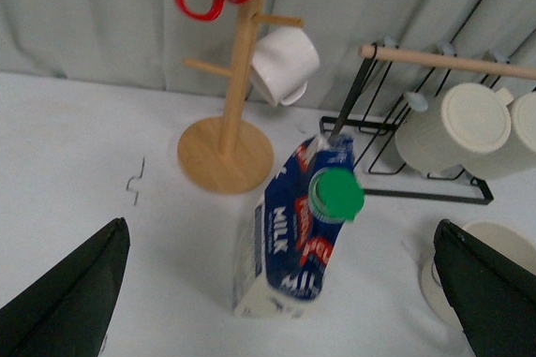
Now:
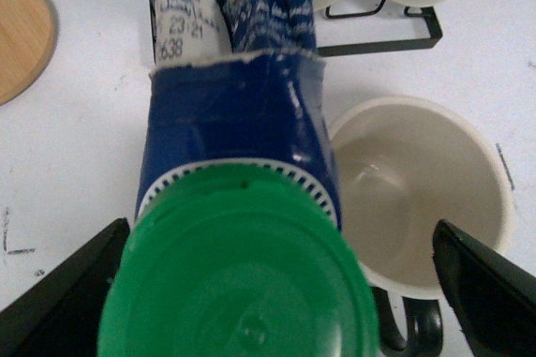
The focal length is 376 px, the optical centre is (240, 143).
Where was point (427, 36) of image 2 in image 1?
[482, 197]
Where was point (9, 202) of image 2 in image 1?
hidden
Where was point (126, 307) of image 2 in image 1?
moved
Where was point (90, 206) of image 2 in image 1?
hidden
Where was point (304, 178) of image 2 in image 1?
moved
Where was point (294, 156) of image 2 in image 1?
moved
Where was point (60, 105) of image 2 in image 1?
hidden
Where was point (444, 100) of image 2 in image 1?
hidden
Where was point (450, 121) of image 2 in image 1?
[517, 235]
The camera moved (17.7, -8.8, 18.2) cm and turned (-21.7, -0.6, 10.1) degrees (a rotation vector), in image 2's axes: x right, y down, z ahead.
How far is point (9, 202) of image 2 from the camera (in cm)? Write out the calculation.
In image 1: hidden, so can't triangulate
Depth ≈ 24.5 cm
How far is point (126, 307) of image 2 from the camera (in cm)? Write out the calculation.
In image 1: it moved, so can't triangulate
Depth ≈ 5.3 cm
